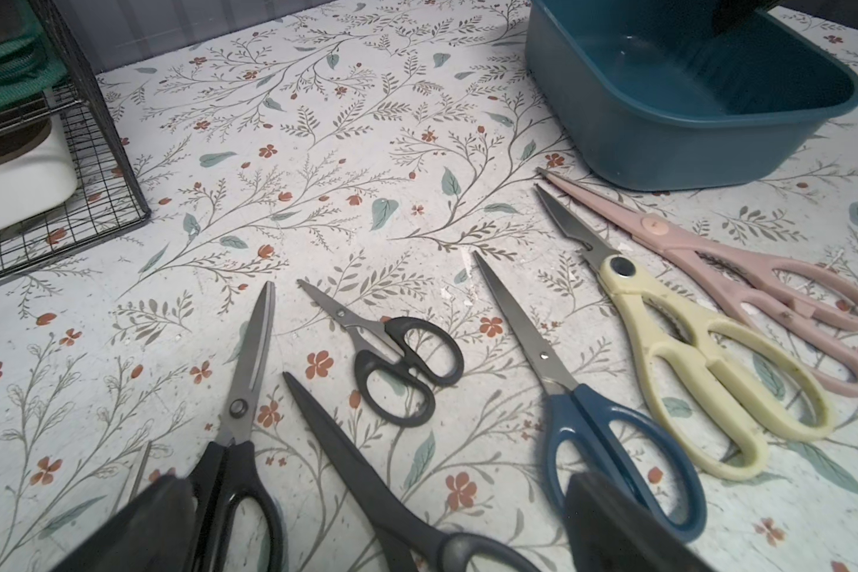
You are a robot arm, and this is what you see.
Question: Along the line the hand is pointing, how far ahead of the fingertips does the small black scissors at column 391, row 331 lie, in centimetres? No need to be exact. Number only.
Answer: 13

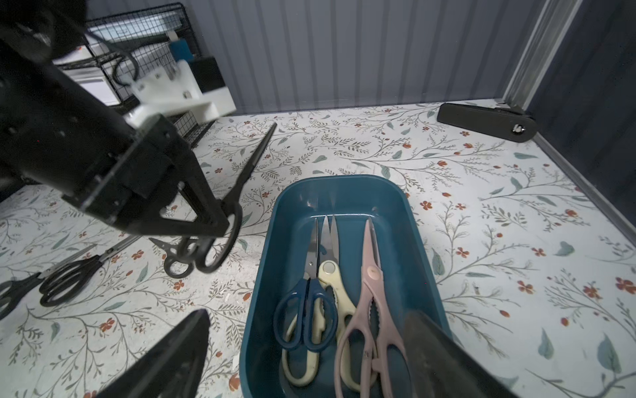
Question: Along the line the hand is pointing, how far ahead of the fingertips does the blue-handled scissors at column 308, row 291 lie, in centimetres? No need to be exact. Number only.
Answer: 12

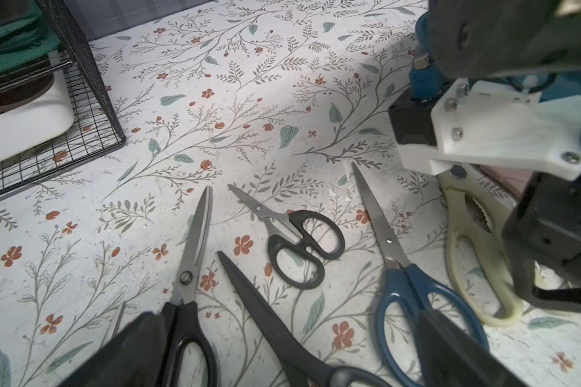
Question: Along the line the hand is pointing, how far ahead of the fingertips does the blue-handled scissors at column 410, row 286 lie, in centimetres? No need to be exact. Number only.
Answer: 7

